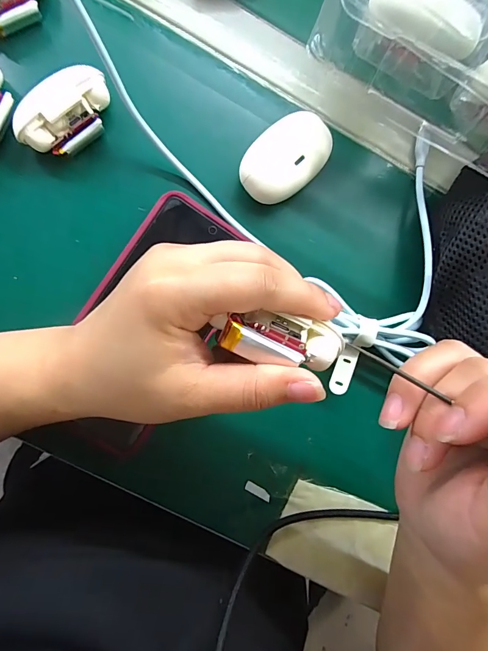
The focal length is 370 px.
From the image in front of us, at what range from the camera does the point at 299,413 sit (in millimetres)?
270

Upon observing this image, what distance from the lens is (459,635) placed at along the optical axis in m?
0.184

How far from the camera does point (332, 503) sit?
0.270 meters

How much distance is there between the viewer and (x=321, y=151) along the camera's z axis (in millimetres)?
251

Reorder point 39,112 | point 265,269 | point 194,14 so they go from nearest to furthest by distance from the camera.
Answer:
point 265,269 < point 39,112 < point 194,14

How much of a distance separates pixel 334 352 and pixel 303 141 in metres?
0.154

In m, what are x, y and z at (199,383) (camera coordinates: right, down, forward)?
(-0.018, 0.024, 0.154)

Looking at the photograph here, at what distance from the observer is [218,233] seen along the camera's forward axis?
0.254 meters

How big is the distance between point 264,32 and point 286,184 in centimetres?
12.3

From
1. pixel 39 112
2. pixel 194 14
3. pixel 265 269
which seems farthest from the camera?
pixel 194 14

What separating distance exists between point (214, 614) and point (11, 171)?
0.301 metres

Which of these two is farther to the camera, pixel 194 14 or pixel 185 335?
pixel 194 14

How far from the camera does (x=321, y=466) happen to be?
0.269 meters

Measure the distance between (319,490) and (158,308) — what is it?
197 mm

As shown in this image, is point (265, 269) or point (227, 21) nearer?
point (265, 269)

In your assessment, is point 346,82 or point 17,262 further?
point 346,82

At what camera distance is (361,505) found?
0.273m

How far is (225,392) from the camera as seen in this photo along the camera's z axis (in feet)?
0.500

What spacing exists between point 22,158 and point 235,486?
268 millimetres

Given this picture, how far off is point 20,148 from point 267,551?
0.323 m

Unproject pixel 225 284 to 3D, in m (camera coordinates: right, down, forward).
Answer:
(-0.007, -0.016, 0.141)

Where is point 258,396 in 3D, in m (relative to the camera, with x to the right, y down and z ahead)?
(0.006, 0.028, 0.151)

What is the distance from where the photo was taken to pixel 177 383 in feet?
0.505
